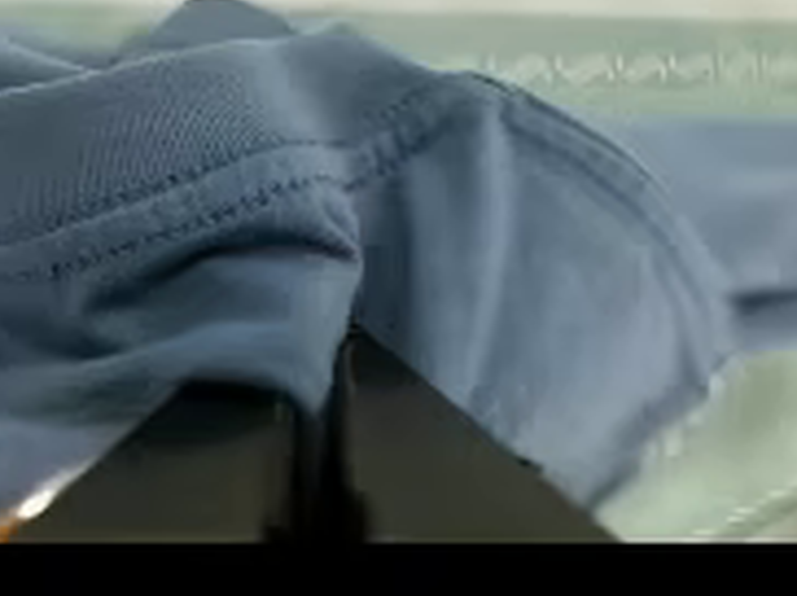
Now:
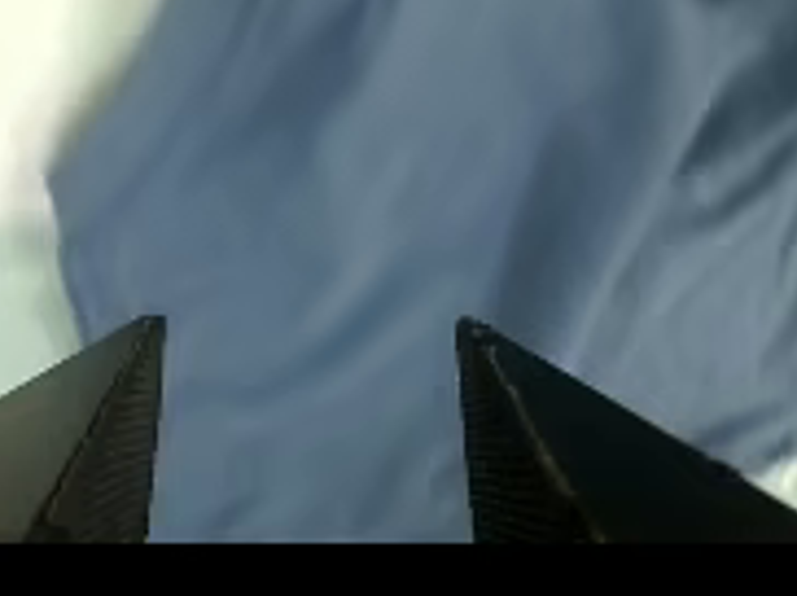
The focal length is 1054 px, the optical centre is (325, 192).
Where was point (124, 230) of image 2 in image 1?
out of view
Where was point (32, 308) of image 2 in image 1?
out of view
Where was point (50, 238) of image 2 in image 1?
out of view
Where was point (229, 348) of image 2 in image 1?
out of view
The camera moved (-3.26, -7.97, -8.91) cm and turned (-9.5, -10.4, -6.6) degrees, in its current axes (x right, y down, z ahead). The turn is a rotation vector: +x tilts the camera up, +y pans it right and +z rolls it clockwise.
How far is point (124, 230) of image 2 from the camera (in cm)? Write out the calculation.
In image 1: out of view, so can't triangulate
Estimated depth: about 30.3 cm
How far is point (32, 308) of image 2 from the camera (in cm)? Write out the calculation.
In image 1: out of view, so can't triangulate
Estimated depth: about 29.6 cm
